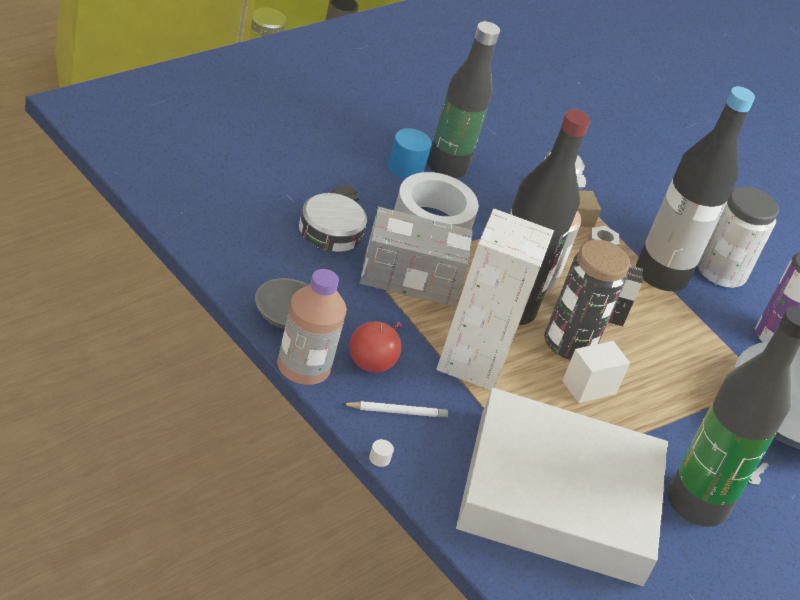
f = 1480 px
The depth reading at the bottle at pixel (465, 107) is 2.00 m.
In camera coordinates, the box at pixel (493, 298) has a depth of 1.70 m.
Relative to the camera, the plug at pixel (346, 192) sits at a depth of 2.00 m.
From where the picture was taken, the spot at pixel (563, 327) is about 1.82 m away.
